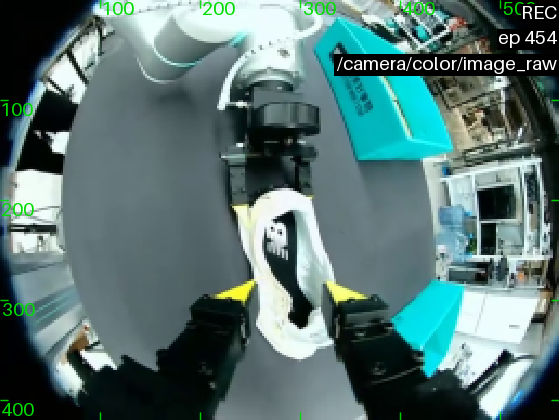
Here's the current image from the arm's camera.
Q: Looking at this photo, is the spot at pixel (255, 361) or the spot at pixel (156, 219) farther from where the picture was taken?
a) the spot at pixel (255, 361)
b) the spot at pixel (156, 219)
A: a
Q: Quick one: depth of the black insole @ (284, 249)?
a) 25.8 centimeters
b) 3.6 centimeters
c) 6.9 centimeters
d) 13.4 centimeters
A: a
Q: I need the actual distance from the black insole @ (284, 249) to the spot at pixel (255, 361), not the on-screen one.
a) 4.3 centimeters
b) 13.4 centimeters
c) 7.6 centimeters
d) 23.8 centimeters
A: d
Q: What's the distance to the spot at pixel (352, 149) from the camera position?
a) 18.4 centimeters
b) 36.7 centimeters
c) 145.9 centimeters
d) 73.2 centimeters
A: b
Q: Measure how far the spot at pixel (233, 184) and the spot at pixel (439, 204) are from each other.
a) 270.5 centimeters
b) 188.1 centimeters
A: a
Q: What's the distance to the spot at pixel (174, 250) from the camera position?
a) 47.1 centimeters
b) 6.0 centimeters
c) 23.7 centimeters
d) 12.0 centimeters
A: c
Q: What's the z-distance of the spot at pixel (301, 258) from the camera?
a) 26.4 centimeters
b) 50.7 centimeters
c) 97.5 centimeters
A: a
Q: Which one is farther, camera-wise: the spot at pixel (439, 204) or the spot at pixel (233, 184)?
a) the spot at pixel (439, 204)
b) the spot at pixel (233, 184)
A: a
